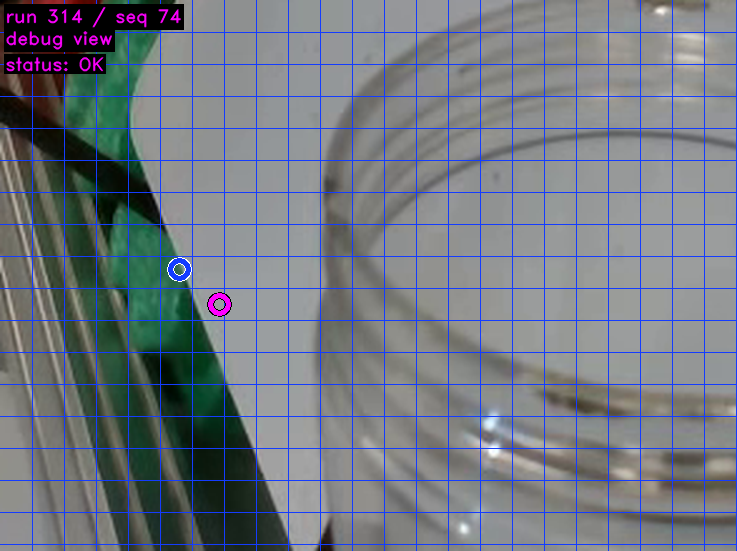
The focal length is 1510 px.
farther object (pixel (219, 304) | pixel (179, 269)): pixel (179, 269)
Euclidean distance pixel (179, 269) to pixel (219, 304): 150 millimeters
